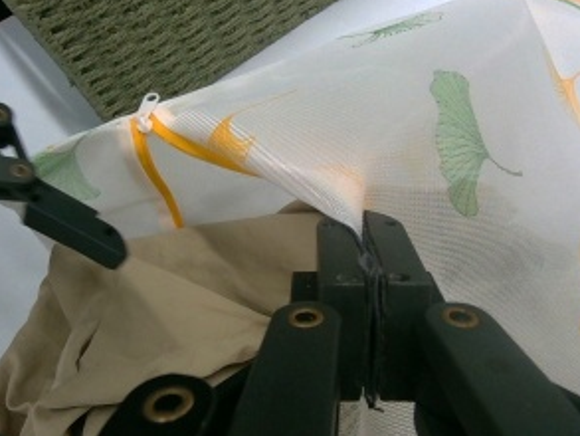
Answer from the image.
### Report the depth value at the point at column 390, row 387. Measure in centimeters.
8.2

### For this photo, is the point at column 299, row 355 or the point at column 155, row 6 closer to the camera?
point at column 299, row 355

### I'd like the distance from the camera to the point at column 230, row 10. Measure in centimeters.
32.2

### Estimate, in the real 3D scene, the distance from the point at column 155, row 6 to the point at column 390, row 387. Measure in centimeters.
28.9

### Between the point at column 230, row 10 and the point at column 187, row 407, how far is it? Measure in centimeters.
32.0

### Tell me the distance from the viewpoint to the point at column 297, row 347. Measure in centimeters.
6.6

### I'm wondering how far the point at column 299, row 355 is from the point at column 297, row 347. Measure in centimeters.
0.2

